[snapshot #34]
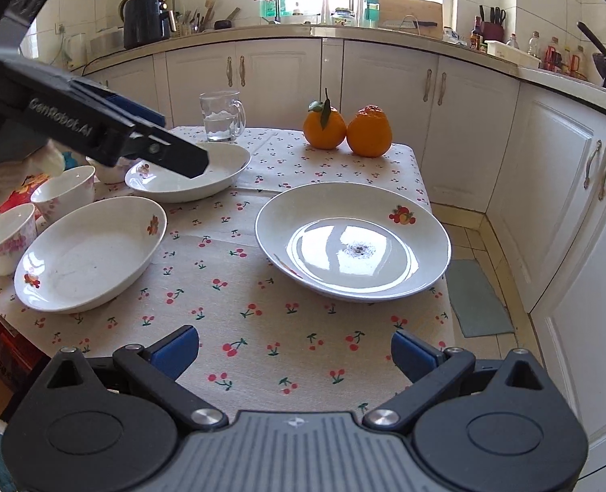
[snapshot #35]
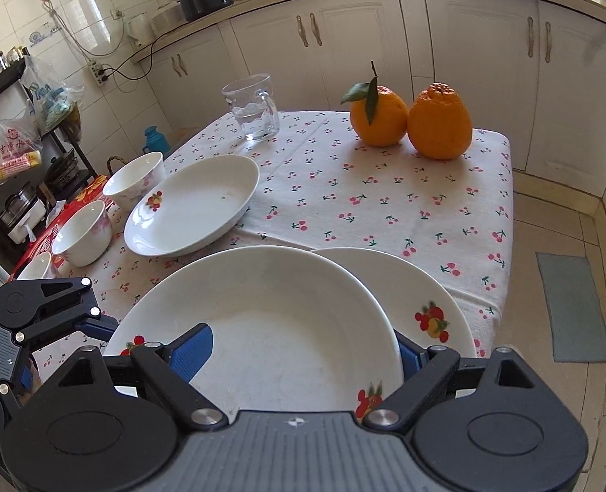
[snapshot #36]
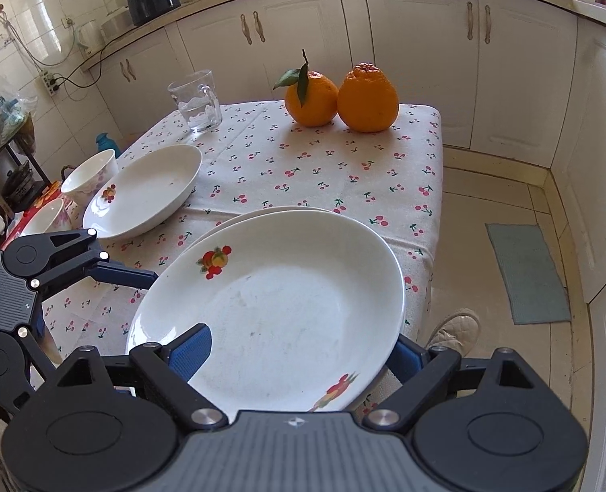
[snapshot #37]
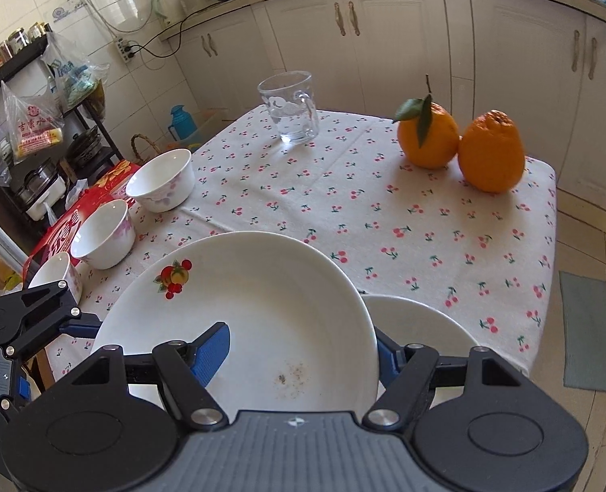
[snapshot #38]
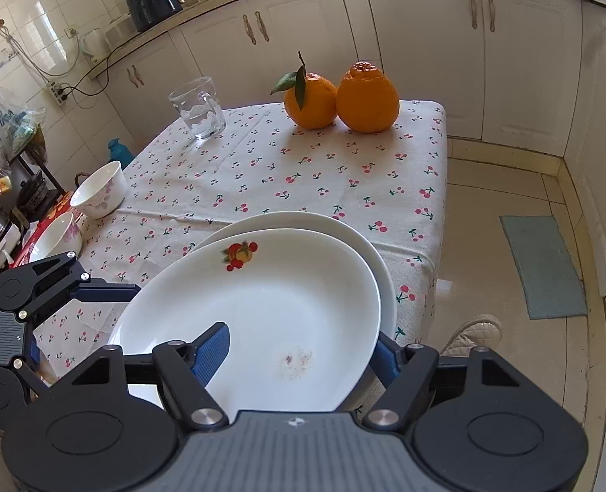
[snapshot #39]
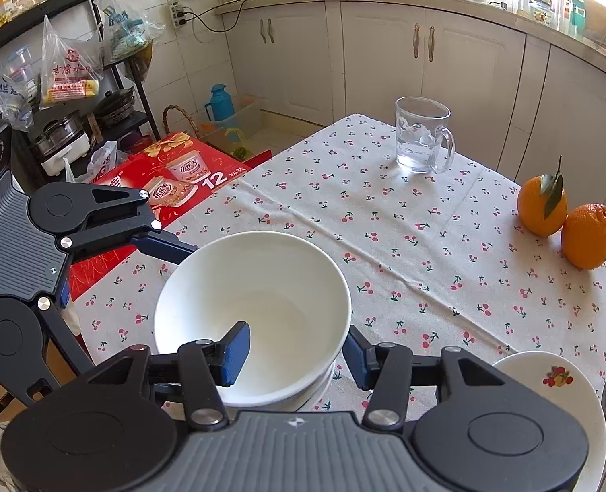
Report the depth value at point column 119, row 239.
6.2 in
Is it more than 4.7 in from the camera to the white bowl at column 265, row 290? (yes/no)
yes
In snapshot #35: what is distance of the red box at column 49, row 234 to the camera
21.9 in
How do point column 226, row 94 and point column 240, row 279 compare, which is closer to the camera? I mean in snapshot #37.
point column 240, row 279
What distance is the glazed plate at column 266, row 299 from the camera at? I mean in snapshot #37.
6.3 in
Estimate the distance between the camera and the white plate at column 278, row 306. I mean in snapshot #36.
7.2 in
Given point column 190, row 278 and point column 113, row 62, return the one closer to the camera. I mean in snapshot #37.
point column 190, row 278
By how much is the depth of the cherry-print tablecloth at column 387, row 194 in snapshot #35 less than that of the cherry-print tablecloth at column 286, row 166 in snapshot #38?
2.1 in
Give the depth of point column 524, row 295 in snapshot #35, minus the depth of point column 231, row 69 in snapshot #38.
-17.5 in
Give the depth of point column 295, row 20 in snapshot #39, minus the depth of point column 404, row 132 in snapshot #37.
32.0 in
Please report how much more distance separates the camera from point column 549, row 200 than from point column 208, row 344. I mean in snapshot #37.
6.3 in
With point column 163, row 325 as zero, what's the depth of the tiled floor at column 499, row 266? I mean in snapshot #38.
23.0 in
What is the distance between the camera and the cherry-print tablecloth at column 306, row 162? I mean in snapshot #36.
13.7 in
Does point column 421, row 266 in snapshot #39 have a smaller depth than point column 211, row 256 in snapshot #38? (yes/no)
no
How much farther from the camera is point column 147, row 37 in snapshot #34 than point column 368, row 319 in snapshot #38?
37.6 in
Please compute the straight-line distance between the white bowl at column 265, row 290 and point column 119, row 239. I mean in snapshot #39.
3.8 in
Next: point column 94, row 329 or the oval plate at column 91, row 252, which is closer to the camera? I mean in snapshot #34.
point column 94, row 329
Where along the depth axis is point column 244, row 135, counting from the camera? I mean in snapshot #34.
22.8 in
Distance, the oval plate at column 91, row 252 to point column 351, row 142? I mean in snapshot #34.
17.0 in
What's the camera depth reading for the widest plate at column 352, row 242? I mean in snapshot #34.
11.5 in
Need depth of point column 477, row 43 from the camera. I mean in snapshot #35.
26.6 in
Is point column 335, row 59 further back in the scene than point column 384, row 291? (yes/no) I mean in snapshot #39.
yes
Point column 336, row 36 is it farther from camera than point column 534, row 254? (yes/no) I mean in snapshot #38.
yes
